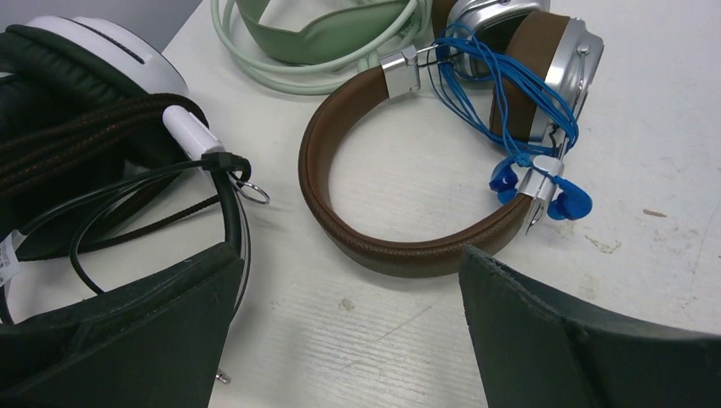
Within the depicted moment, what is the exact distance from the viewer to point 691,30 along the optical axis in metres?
0.297

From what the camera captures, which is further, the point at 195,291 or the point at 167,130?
the point at 167,130

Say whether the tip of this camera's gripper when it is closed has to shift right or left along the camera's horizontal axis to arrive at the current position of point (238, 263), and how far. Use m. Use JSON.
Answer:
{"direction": "left", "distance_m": 0.043}

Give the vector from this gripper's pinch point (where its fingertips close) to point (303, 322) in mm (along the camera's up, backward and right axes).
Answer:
(-46, -54, -25)

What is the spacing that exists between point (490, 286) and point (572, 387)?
4.4cm

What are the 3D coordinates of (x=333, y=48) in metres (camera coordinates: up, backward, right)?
(0.120, -0.273, -0.018)

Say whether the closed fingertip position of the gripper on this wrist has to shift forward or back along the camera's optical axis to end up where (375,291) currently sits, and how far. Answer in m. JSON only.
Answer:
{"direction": "forward", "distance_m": 0.061}

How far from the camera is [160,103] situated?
0.633ft

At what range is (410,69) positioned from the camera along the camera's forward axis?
247mm

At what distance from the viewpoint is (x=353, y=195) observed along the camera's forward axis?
0.793ft

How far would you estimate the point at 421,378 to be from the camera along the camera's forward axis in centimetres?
18.6

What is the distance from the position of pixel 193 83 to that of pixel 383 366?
0.870ft

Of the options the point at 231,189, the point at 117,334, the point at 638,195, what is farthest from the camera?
the point at 638,195

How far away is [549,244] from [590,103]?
12.5 centimetres

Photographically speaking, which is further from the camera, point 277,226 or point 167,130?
point 277,226

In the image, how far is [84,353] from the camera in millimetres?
67

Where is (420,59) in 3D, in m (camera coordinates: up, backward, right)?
(0.109, -0.267, 0.045)

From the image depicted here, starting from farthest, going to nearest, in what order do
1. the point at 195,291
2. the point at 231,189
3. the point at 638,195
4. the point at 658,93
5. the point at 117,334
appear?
the point at 658,93
the point at 638,195
the point at 231,189
the point at 195,291
the point at 117,334

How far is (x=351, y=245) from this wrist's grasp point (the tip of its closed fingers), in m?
0.041

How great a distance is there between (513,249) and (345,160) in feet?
0.400

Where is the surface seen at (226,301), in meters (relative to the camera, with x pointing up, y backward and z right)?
(-0.034, -0.136, -0.049)

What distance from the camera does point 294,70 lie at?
26.3 centimetres

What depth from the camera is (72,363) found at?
0.211 ft

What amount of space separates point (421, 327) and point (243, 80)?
237 mm

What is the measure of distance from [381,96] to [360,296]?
139 millimetres

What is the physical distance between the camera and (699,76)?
0.272m

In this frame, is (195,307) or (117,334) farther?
(195,307)
